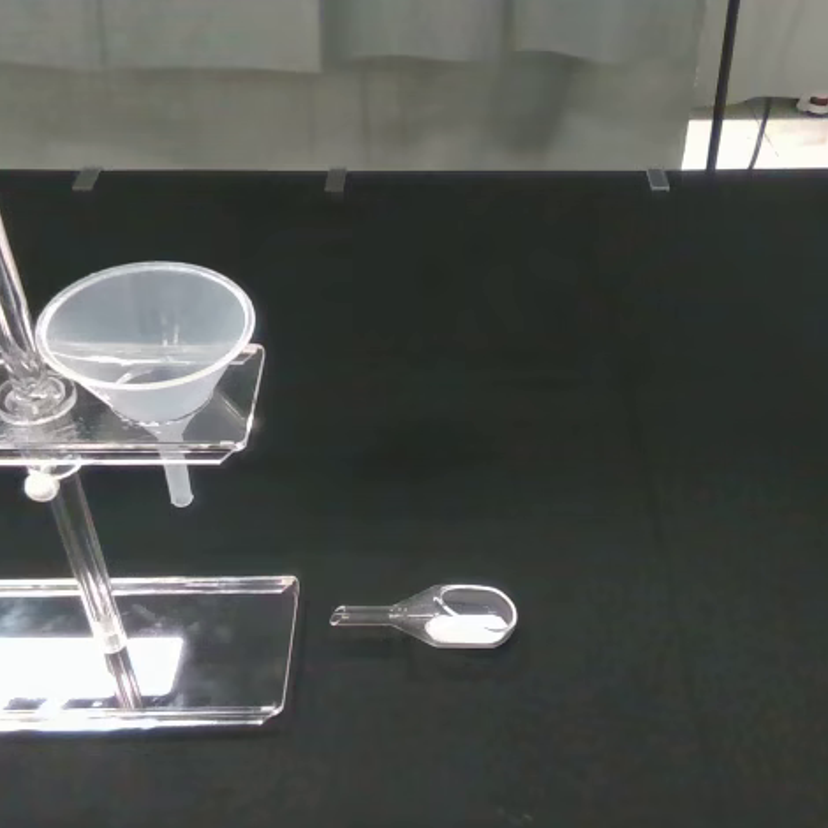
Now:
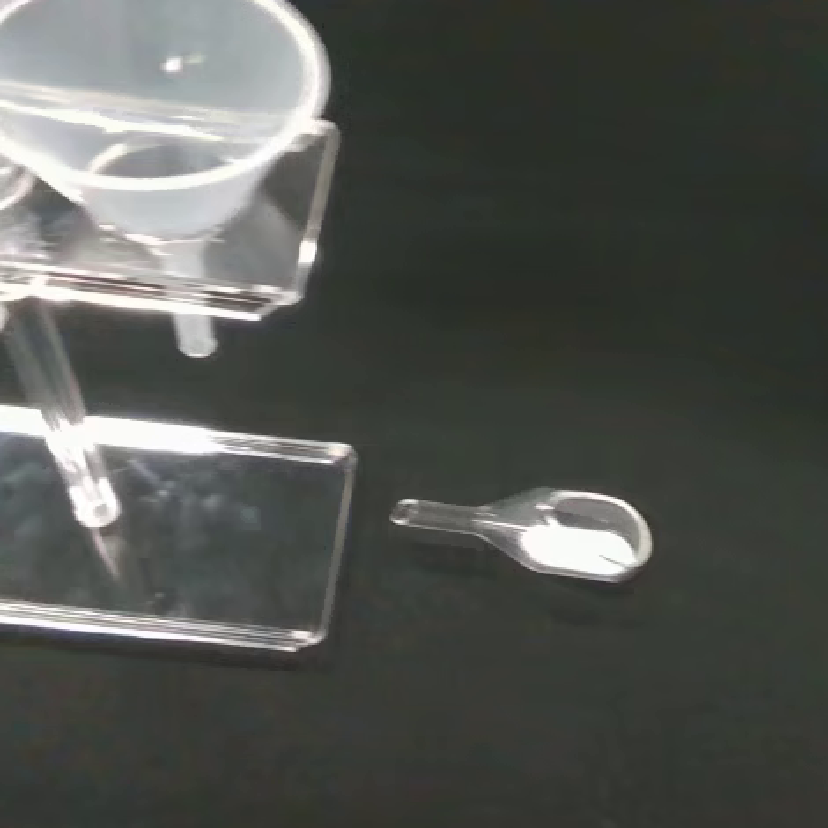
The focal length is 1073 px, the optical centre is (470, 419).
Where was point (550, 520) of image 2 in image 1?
[446, 609]
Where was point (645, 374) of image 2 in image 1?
[511, 505]
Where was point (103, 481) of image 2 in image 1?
[115, 618]
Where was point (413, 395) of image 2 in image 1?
[339, 538]
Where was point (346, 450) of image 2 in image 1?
[292, 580]
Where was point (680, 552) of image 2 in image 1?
[543, 625]
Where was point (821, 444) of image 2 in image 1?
[642, 541]
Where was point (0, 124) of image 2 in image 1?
[59, 360]
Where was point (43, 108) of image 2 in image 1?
[83, 354]
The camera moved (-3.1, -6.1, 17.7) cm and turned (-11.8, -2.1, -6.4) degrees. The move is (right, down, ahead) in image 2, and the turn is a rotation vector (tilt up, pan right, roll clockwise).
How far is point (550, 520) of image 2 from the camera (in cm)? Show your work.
In image 1: (446, 609)
Lens distortion: small
Without the rotation = (446, 609) rotated by (11.8, 2.1, 6.4) degrees = (477, 385)
Disparity in y = 385 − 520 = -135 px
Pixels from centre = 385 − 419 = -34 px
Depth = (focal length × move down − pixels from centre × move ahead) / disparity = (1073 × (-6.1) − (-34) × 17.7) / (-135) = (-6545.3 − (-601.8)) / (-135) = -5943.5 / (-135) = 44.0 cm
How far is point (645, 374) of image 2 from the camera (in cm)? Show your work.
In image 1: (511, 505)
Lens distortion: small
Without the rotation = (511, 505) rotated by (11.8, 2.1, 6.4) degrees = (553, 290)
Disparity in x = 553 − 645 = -92 px
Pixels from centre = 553 − 470 = 83 px
Depth = (focal length × move right − pixels from centre × move ahead) / disparity = (1073 × (-3.1) − 83 × 17.7) / (-92) = (-3326.3 − 1469.1) / (-92) = -4795.4 / (-92) = 52.1 cm
